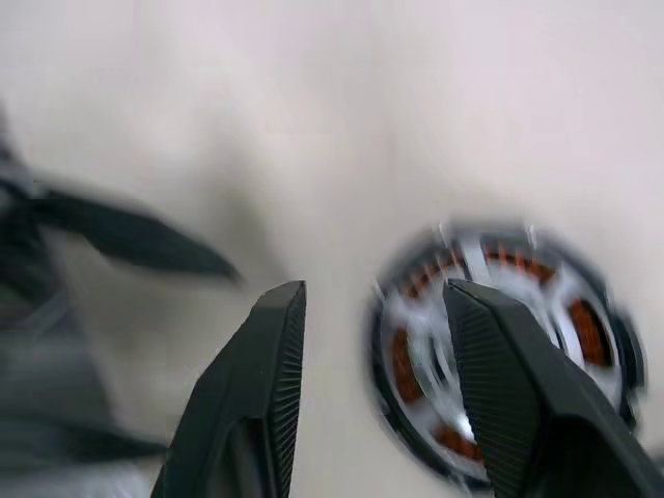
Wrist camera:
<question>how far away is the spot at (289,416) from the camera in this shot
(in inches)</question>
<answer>I'd say 3 inches.</answer>
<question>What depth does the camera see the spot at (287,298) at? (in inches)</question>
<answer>About 3 inches from the camera.</answer>
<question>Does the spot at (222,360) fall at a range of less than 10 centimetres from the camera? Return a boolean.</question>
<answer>true</answer>
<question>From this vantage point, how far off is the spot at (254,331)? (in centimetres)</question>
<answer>About 7 centimetres.</answer>
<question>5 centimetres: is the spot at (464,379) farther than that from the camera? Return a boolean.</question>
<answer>true</answer>
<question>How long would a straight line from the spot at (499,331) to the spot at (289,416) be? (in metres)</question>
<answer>Roughly 0.04 metres in a straight line.</answer>
